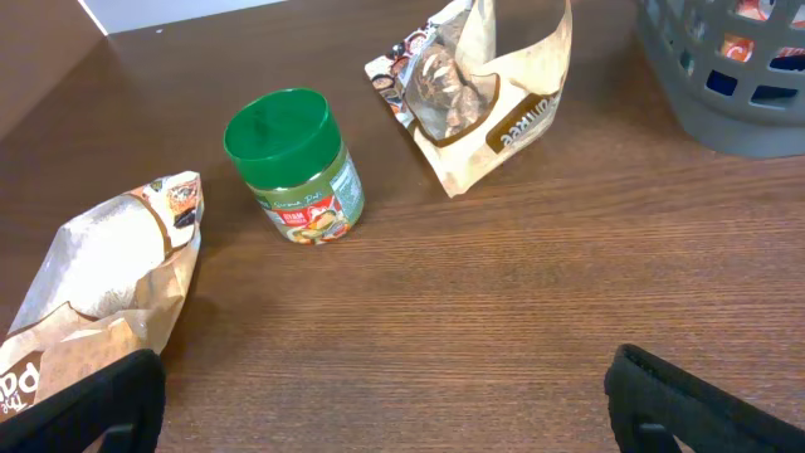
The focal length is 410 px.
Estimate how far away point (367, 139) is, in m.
0.346
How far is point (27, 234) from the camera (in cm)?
36.0
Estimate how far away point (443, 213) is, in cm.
28.1
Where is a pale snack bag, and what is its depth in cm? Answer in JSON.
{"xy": [473, 101], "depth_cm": 29.5}
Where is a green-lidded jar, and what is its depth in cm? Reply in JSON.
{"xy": [283, 144], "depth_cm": 23.0}
